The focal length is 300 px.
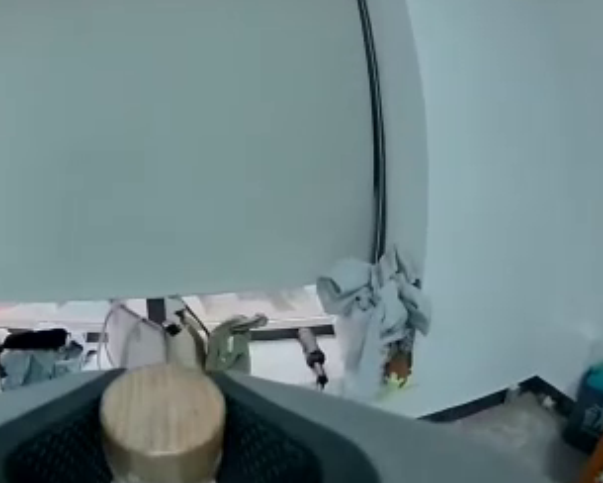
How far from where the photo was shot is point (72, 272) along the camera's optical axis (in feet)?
2.831

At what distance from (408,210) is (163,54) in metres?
1.023

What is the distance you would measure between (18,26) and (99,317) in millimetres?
1318

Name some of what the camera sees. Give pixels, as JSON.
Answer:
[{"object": "container", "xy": [159, 478]}]

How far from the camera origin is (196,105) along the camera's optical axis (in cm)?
93.3

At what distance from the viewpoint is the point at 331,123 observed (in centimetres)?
112.8

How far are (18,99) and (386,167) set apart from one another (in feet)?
4.697

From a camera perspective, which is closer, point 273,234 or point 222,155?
point 222,155

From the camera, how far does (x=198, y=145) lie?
37.83 inches

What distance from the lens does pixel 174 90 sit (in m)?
0.894

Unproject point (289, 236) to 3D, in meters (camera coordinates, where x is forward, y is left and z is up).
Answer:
(1.147, 0.042, 0.018)

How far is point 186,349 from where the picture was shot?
838 mm

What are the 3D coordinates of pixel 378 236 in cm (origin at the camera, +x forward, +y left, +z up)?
(127.3, -30.7, 1.8)

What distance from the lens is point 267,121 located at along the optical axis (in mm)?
1038

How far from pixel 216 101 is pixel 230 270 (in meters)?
0.610

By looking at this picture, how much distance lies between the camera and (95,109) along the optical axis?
0.798 meters

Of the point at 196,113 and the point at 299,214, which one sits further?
the point at 299,214

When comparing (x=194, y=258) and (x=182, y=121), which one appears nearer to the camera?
(x=182, y=121)
